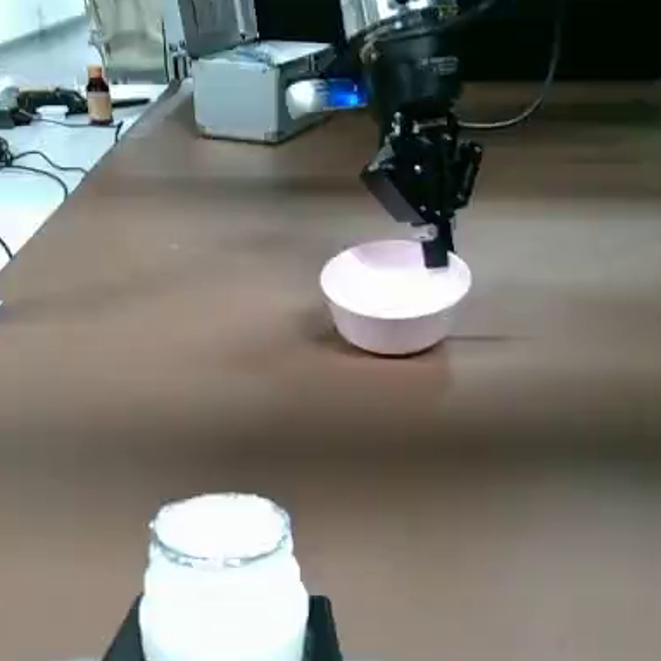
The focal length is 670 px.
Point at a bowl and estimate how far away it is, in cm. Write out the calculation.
Location: (392, 306)
Opposite edges: (325, 297), (463, 297)
Span in pixels = 463 − 325 = 138 px
True span ≈ 10.8 cm
Depth = focal length × true span / span in pixels = 670 × 10.8 / 138 = 52.4 cm
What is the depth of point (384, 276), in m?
0.576
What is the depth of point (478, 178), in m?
0.933
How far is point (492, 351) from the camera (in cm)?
55.4
